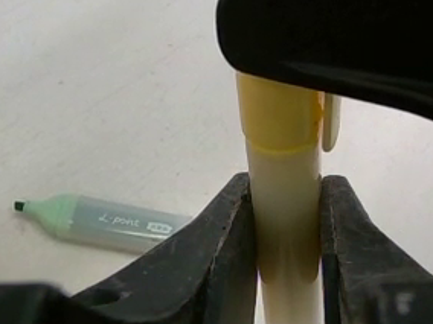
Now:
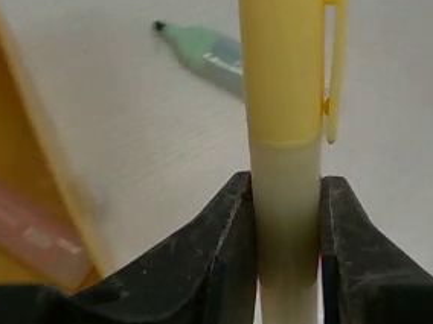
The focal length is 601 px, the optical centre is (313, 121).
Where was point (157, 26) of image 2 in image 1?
[17, 206]
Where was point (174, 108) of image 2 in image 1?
[50, 279]
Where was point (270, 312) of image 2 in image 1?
on the gripper
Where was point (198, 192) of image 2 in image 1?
out of view
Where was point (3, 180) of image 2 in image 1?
out of view
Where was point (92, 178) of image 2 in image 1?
out of view
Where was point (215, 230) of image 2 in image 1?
on the gripper
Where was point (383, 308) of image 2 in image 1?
on the gripper
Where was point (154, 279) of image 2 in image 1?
on the gripper
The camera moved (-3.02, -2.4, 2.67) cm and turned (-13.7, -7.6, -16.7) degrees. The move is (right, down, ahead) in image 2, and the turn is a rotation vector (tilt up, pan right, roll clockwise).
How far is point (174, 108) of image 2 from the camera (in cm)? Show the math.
In image 1: (50, 279)
Lens distortion: small
With the camera's turn undone = (50, 279) rotated by (13.7, 7.6, 16.7) degrees = (132, 65)
Parallax in y = 65 − 108 = -43 px
Pixels from centre = 65 − 121 = -56 px
Depth = (focal length × move down − pixels from centre × move ahead) ÷ parallax = (601 × (-2.4) − (-56) × 2.67) ÷ (-43) = (-1442.4 − (-149.52)) ÷ (-43) = -1292.88 ÷ (-43) = 30.1 cm
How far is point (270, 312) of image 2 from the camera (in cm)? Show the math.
In image 1: it moves with the camera, so can't triangulate
Depth ≈ 4.0 cm
